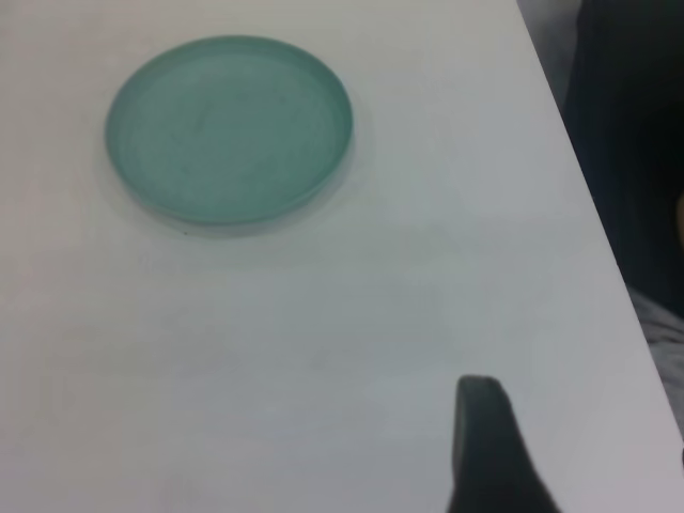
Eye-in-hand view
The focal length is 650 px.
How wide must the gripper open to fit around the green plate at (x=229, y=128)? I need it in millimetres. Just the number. 206
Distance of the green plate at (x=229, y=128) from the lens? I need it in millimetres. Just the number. 561
